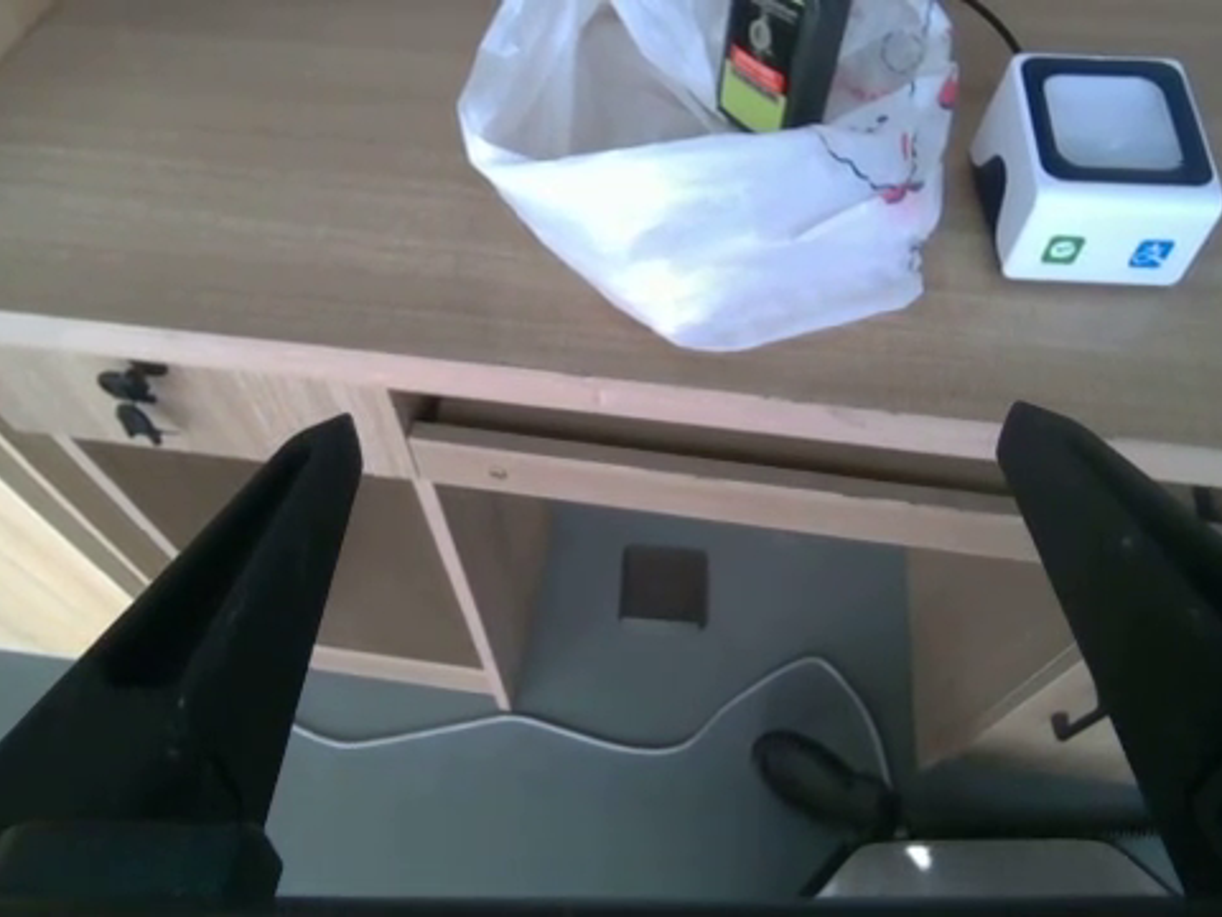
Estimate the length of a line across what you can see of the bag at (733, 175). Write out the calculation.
Real size ≈ 23.0 cm
Edge pixels: (484, 175), (940, 175)
Size in the image = 940 - 484 = 456 px
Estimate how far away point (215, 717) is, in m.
0.09
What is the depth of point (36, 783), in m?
0.07
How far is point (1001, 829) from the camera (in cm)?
97.3
